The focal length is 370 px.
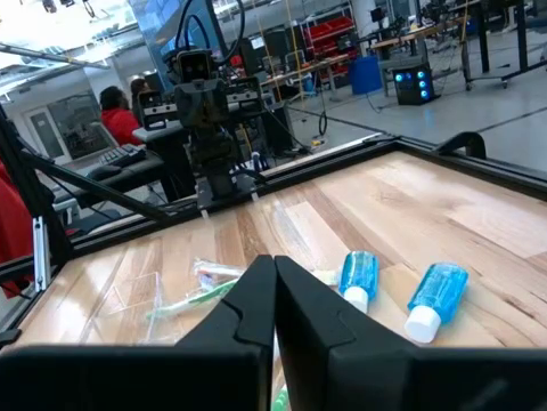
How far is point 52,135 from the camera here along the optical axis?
4691 millimetres

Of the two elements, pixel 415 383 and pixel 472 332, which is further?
pixel 472 332

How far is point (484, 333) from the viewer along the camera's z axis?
0.307 meters

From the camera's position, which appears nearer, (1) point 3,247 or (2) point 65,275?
(2) point 65,275

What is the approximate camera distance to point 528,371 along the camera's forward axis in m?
0.037

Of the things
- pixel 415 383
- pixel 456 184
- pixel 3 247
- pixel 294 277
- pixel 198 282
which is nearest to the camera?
pixel 415 383

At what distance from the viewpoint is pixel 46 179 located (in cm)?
71.5

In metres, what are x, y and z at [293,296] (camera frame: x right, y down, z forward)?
(0.004, 0.019, 0.080)

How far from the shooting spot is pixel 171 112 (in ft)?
1.785

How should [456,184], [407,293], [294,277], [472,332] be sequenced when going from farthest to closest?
[456,184] → [407,293] → [472,332] → [294,277]

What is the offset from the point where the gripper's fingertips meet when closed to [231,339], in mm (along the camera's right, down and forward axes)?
(-7, 3, -50)

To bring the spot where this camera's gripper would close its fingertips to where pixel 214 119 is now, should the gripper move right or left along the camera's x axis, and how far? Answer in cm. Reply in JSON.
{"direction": "left", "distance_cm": 8.6}

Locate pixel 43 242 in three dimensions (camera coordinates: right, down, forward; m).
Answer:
(-0.448, 0.072, 0.680)

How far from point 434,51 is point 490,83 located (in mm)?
1093

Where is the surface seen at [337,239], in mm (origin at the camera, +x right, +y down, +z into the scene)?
(86, 46, 515)

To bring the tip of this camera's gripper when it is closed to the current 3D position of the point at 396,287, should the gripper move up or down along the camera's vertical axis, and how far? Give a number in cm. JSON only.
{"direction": "down", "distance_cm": 6.4}

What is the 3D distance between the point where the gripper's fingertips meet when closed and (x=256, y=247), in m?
0.451

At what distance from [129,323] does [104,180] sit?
30.30 inches

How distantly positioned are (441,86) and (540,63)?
1041 mm

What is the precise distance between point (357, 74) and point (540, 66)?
230.9 centimetres

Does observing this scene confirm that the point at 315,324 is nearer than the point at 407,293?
Yes

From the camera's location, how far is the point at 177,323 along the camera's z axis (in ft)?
1.402

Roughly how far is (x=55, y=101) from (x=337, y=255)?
5310mm

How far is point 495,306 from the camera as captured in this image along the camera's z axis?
0.332m

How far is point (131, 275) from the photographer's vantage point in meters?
0.579

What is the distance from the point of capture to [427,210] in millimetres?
519

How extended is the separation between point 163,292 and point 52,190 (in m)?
0.403
